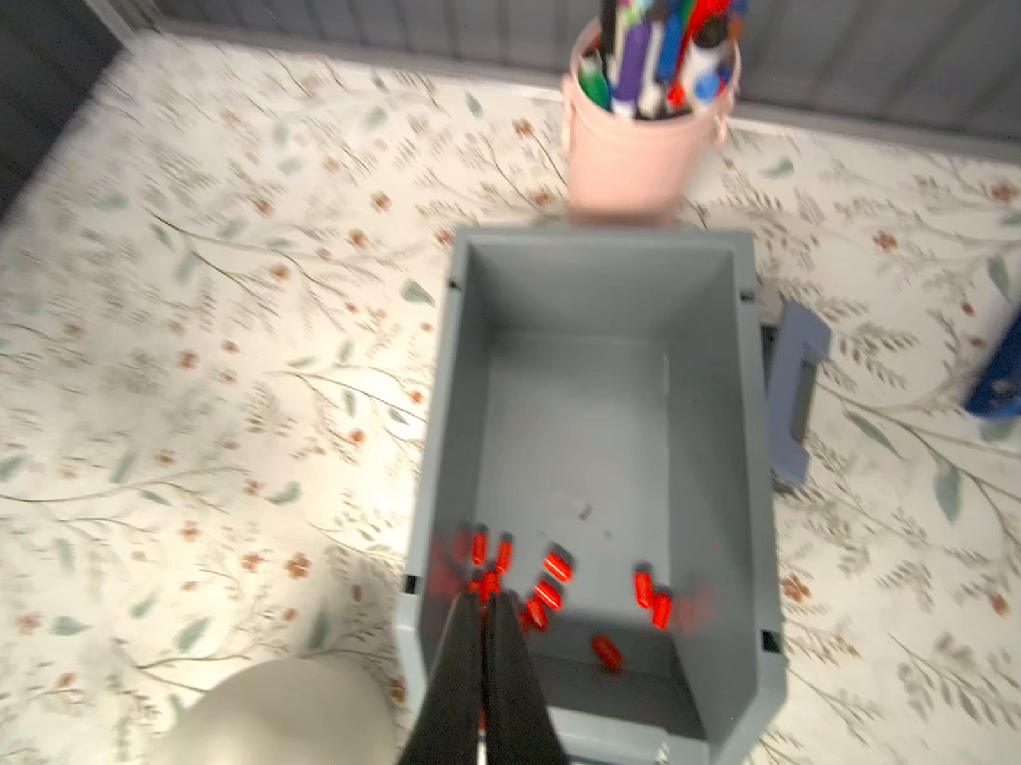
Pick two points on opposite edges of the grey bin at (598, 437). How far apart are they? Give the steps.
Actual size ≈ 15.0 cm
Edges: (418, 496), (771, 496)
Size in pixels = 771 - 418 = 353 px
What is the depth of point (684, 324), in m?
0.29
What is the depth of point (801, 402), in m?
0.28
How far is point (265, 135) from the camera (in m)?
0.44
